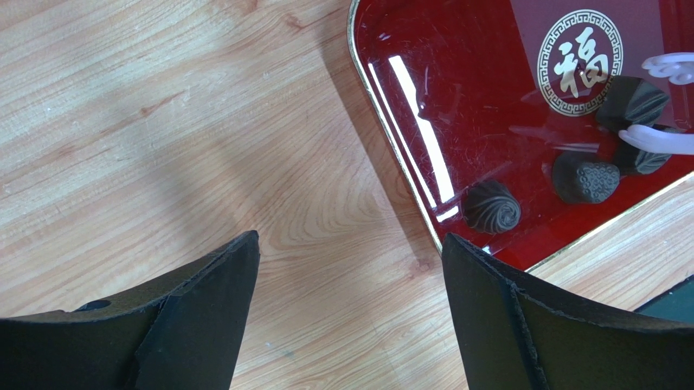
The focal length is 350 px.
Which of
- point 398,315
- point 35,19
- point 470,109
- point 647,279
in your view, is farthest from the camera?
point 647,279

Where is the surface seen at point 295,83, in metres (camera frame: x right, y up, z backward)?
(-0.026, 0.054, -0.164)

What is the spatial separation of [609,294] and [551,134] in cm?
12.6

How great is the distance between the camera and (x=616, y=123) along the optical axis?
195 mm

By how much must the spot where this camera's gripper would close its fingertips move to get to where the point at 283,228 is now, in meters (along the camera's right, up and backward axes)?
(-0.034, 0.004, -0.029)

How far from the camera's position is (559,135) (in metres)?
0.198

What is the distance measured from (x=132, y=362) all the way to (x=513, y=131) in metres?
0.193

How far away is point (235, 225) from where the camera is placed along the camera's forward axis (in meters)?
0.172

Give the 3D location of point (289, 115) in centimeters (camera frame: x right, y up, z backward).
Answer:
(-3.0, 3.9, -16.6)

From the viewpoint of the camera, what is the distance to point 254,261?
0.458ft

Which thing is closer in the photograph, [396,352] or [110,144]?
[110,144]

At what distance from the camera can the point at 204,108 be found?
0.518ft

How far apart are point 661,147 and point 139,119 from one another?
0.261 m

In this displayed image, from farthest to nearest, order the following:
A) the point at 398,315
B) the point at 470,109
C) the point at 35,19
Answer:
1. the point at 398,315
2. the point at 470,109
3. the point at 35,19

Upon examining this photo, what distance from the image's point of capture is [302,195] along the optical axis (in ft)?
0.578

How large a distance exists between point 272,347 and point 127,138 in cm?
12.7

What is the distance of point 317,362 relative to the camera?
20.0 cm

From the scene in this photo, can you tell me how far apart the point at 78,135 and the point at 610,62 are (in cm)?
27.0

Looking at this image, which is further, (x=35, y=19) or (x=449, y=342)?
(x=449, y=342)

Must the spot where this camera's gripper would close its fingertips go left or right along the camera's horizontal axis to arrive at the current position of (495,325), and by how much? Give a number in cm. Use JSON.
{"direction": "right", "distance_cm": 3.9}

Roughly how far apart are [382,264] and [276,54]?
0.119 m

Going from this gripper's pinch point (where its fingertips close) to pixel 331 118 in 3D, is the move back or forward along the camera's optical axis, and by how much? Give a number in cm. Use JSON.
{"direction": "forward", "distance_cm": 2.2}

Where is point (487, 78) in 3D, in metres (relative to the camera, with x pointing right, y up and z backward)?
(0.070, 0.062, -0.181)

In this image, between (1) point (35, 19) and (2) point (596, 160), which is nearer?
(1) point (35, 19)

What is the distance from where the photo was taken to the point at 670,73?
0.203 meters

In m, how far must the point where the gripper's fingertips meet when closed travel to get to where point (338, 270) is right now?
0.045

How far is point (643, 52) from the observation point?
7.79 inches
